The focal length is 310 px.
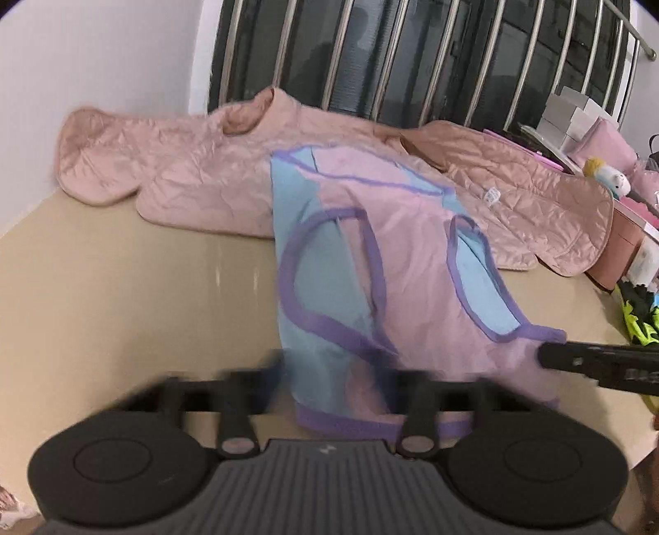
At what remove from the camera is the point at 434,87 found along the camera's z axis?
0.657 meters

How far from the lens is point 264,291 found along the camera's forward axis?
0.226 m

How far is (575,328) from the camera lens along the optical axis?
0.272m

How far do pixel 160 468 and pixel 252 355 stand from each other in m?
0.134

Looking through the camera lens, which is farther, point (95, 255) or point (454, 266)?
point (454, 266)

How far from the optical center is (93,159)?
333 millimetres

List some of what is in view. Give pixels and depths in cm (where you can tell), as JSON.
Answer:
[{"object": "barred dark window", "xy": [412, 61]}, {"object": "beige table", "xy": [124, 296], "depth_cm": 19.1}, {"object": "toy", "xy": [606, 173]}, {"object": "pink quilted jacket", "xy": [197, 173], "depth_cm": 34.0}]

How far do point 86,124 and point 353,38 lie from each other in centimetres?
65.5

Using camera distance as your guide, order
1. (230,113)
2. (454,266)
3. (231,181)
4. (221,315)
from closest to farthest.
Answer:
(221,315) → (454,266) → (231,181) → (230,113)

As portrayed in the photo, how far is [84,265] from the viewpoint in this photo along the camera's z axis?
8.04 inches

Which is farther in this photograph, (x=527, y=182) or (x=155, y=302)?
(x=527, y=182)

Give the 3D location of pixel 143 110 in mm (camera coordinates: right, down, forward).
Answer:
(-398, -367, 501)

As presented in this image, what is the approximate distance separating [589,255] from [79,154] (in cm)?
83.3

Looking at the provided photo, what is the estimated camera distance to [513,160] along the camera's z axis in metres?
0.549

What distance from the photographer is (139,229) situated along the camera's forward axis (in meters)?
0.257

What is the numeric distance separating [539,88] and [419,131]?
0.506 m

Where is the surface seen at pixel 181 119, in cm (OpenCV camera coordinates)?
(-30.8, -33.8, 52.6)

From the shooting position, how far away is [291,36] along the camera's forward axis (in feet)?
1.890
